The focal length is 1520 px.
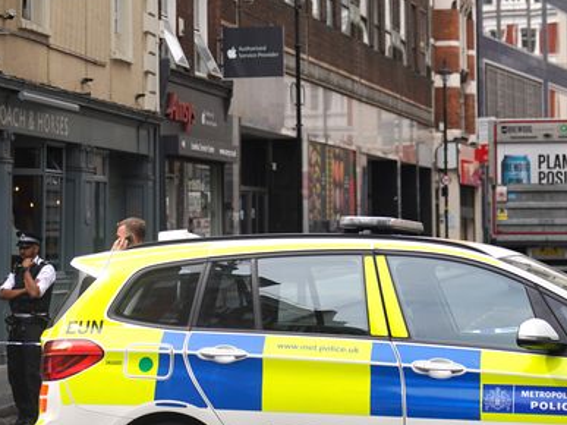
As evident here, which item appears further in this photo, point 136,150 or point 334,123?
point 334,123

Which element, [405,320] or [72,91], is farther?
[72,91]

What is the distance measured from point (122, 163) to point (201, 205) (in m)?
4.36

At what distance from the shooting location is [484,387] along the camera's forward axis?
7448 mm

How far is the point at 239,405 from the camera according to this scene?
304 inches

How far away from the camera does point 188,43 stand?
2841 centimetres

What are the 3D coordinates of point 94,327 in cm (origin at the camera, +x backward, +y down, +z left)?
(-806, 60, 99)

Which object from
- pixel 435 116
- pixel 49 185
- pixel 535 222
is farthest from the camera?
pixel 435 116

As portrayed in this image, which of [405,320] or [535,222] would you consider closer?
[405,320]

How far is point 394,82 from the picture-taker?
46372mm

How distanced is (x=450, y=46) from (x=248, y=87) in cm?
2591

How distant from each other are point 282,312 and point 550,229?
26906 millimetres

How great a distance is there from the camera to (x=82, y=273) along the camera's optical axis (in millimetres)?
8387

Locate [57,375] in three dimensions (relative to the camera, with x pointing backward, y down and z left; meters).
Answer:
(-8.06, 0.86, 1.18)

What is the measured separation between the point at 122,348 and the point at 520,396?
207 centimetres

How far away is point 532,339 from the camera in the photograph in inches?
288

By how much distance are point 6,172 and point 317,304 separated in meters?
12.6

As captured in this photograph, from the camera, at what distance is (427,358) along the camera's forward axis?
754 cm

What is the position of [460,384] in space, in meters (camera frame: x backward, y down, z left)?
(-7.48, 0.85, -0.87)

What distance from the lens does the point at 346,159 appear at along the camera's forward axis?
40809mm

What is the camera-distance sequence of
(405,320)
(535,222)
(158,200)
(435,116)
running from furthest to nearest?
(435,116) > (535,222) > (158,200) > (405,320)

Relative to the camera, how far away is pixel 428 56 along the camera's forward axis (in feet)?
170

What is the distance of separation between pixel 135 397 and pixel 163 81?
18795 mm
